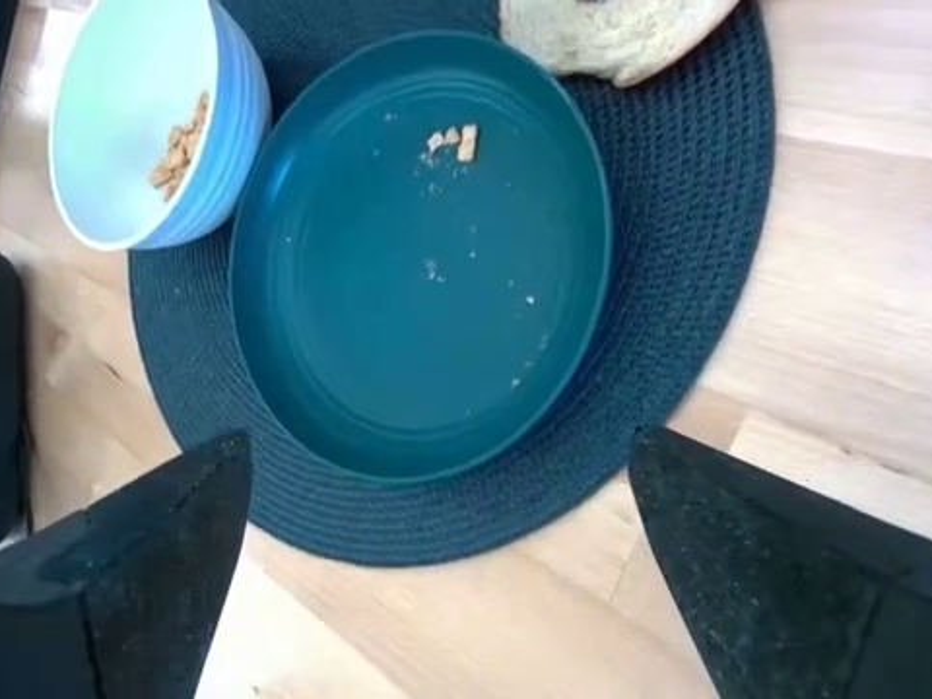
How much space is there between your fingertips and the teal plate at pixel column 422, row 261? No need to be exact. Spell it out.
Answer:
Twenty centimetres.
